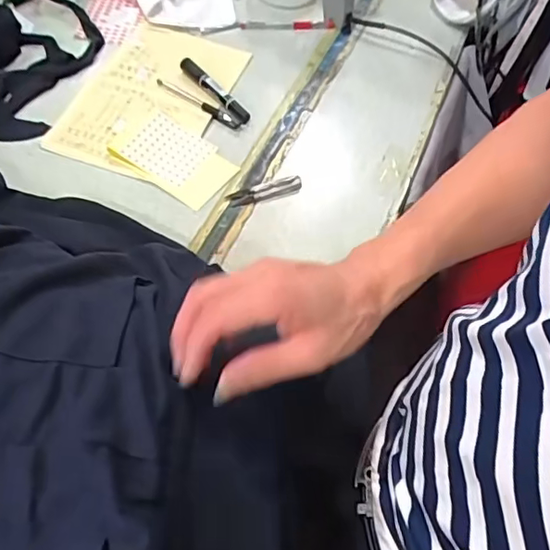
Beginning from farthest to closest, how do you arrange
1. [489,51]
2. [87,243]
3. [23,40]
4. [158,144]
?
[489,51] > [23,40] > [158,144] > [87,243]

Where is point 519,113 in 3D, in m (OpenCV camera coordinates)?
(0.180, -0.119, 0.410)

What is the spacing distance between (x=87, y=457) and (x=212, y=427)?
0.285 ft

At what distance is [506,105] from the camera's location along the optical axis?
102.3 cm

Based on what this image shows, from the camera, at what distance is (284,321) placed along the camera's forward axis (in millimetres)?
341

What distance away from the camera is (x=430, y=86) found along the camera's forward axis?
85.4 centimetres

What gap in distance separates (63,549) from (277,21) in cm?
81.7

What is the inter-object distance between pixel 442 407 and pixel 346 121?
0.558m

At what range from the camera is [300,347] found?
34.4 cm

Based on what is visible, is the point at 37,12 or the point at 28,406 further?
the point at 37,12

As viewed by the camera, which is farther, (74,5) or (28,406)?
(74,5)

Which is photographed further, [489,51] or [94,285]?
[489,51]

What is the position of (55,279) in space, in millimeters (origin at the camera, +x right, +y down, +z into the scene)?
(-174, 3, 442)

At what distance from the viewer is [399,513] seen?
34.9cm

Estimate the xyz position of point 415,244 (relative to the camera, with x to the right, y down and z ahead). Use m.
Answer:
(0.094, -0.020, 0.372)

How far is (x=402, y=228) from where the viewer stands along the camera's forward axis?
387mm

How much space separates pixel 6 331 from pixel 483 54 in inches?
35.86

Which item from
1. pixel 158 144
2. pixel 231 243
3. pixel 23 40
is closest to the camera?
pixel 231 243

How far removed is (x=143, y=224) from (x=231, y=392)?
368 mm

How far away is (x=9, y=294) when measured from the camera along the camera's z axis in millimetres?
410

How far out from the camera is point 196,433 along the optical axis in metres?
0.378

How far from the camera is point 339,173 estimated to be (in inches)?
28.62

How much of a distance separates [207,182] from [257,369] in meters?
0.410
